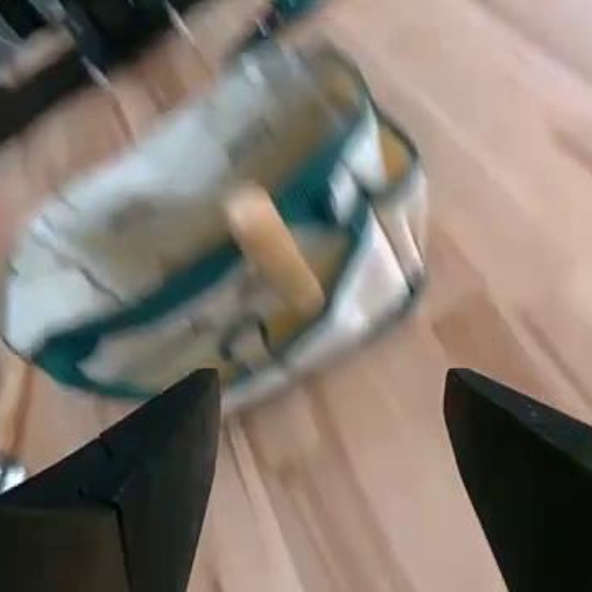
which direction does the bag near (140,301) have to move sideways to be centered in the pic?
right
Compared with the handle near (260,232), which side is the bag near (140,301) on in the image, left or right?
left
Is the handle less than 4cm wide? (Y/N)
Y
